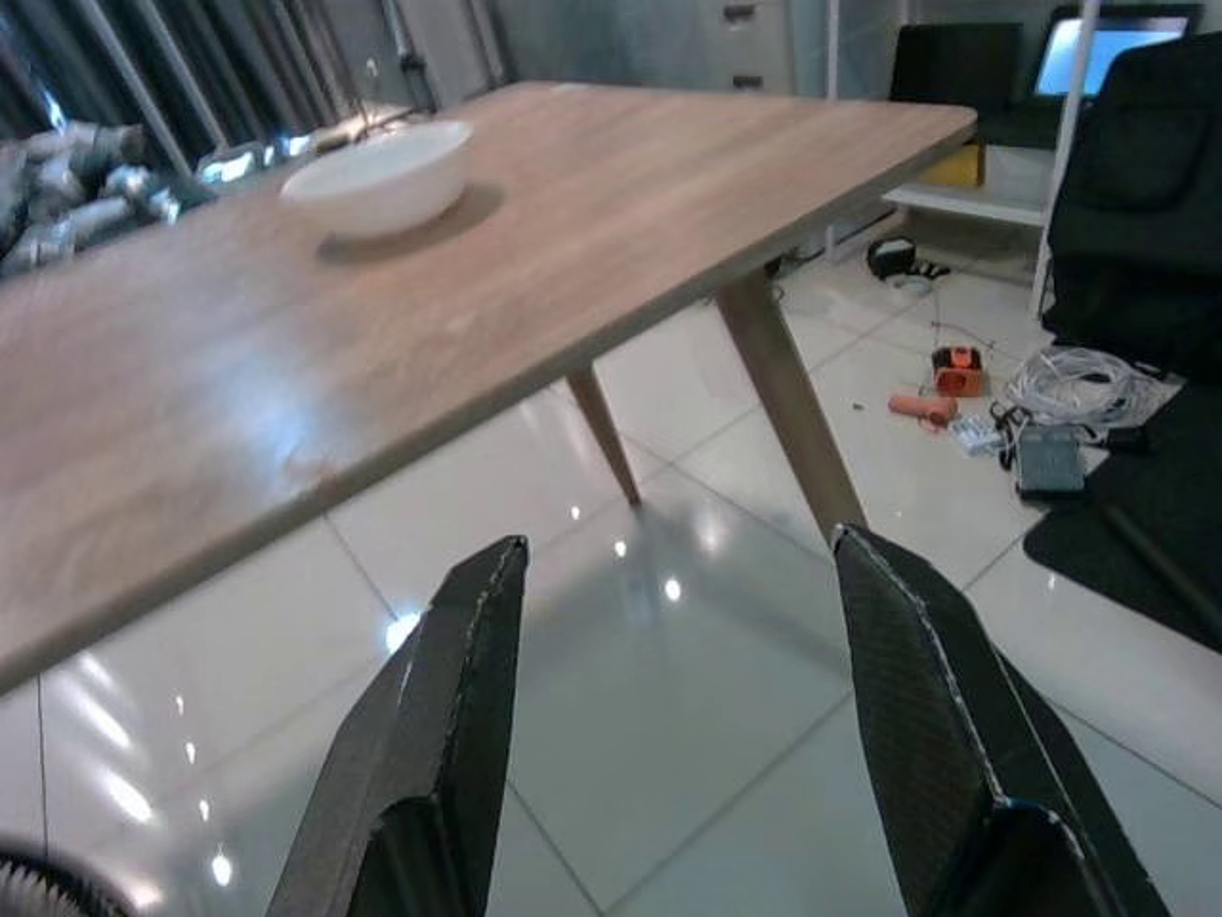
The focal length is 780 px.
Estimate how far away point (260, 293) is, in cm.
56.1
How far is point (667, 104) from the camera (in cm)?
71.1
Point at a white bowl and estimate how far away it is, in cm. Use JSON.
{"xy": [384, 186], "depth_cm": 53.6}
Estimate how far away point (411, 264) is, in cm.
52.4
